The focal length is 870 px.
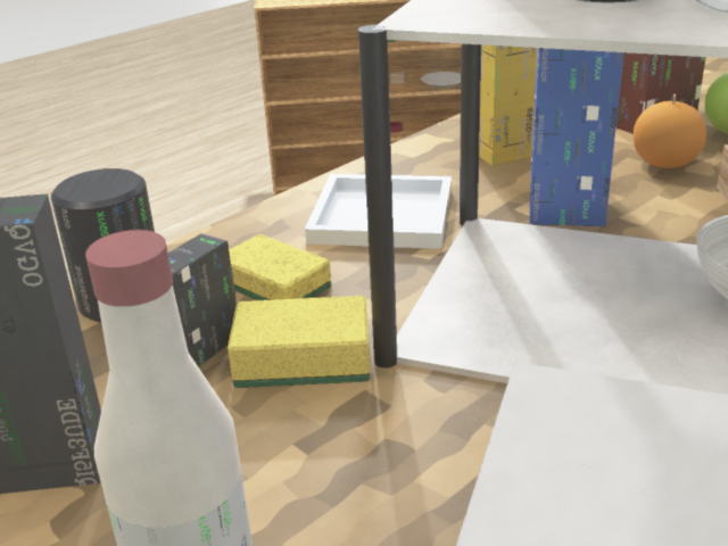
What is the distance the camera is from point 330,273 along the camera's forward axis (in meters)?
0.746

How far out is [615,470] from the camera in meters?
0.425

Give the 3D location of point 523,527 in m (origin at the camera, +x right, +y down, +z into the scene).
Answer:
(0.073, 0.116, 0.396)

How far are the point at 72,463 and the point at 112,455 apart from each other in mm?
208

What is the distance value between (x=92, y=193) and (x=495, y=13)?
0.336 m

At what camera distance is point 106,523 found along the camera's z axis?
52.3cm

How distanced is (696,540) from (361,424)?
256 mm

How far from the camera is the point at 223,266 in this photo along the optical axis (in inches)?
25.73

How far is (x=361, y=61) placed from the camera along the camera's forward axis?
21.15 inches

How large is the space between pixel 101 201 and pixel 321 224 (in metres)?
0.244

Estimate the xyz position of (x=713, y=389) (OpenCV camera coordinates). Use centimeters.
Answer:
(24.0, 8.0, 59.8)

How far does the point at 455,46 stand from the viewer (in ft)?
8.693

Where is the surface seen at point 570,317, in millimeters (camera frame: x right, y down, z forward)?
(162, 35, 683)

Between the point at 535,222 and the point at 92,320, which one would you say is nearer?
the point at 92,320

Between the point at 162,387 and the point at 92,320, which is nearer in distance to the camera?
the point at 162,387

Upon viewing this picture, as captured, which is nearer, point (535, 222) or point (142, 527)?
point (142, 527)

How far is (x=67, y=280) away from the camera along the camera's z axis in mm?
520

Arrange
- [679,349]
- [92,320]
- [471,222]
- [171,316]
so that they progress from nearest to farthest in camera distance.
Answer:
[171,316] → [679,349] → [92,320] → [471,222]

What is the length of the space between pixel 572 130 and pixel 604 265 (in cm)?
12.8

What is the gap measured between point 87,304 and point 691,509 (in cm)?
49.4

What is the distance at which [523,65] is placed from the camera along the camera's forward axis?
923 mm

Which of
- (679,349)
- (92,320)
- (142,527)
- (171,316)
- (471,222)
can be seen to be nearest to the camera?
(171,316)

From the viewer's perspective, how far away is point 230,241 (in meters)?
0.836
